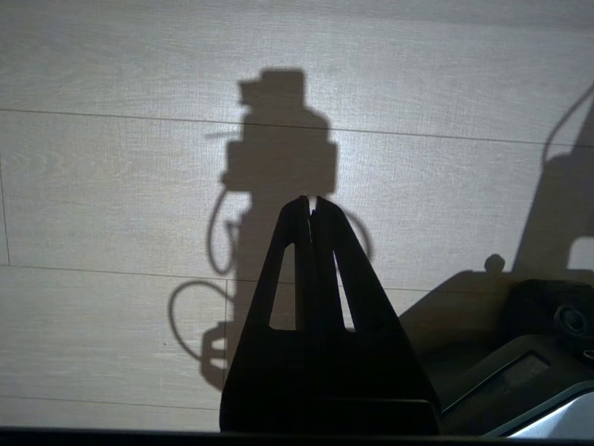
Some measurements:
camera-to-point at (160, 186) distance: 491 millimetres
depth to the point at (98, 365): 543 millimetres
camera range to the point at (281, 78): 471 millimetres
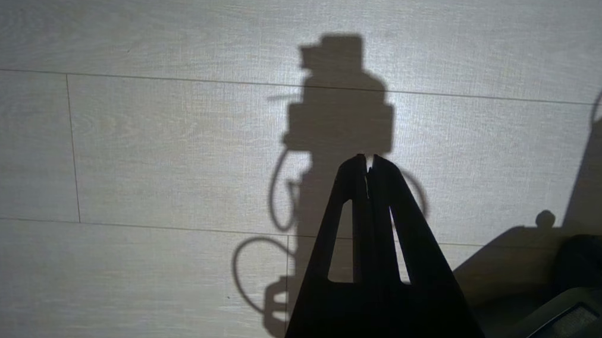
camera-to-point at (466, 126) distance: 479 millimetres
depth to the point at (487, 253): 506 millimetres
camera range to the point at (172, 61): 498 millimetres
